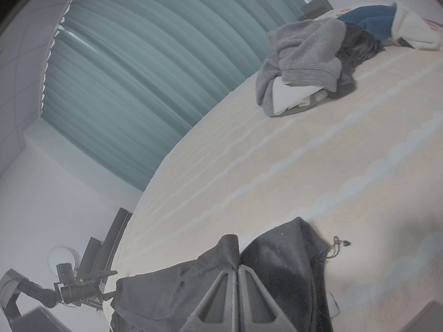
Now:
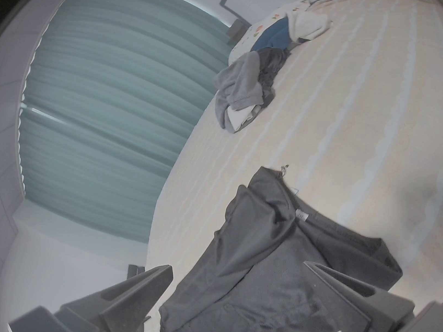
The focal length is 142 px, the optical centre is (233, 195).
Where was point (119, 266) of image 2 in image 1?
[112, 207]
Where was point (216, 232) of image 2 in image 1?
[180, 269]
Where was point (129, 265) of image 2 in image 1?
[120, 209]
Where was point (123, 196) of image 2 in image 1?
[135, 140]
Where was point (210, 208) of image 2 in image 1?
[197, 212]
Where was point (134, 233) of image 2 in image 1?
[135, 180]
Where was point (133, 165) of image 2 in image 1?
[153, 113]
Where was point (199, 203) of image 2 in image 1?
[191, 193]
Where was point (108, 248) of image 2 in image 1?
[106, 186]
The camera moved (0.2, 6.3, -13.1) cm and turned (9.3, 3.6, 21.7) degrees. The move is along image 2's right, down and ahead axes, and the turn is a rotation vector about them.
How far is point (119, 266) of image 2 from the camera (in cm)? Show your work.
Same point in image 1: (112, 207)
Lens distortion: too large to triangulate
Estimated depth ≈ 180.9 cm
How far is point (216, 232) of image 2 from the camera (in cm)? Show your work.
Same point in image 1: (180, 269)
Lens distortion: too large to triangulate
Estimated depth ≈ 26.8 cm
